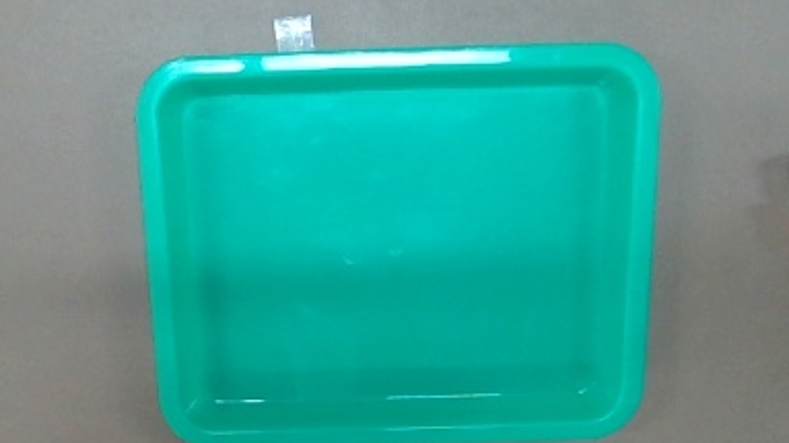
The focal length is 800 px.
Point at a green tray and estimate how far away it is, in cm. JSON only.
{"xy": [400, 237], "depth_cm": 54.7}
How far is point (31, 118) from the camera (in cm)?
53.3
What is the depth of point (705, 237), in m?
0.546
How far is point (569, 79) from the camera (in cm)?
51.1
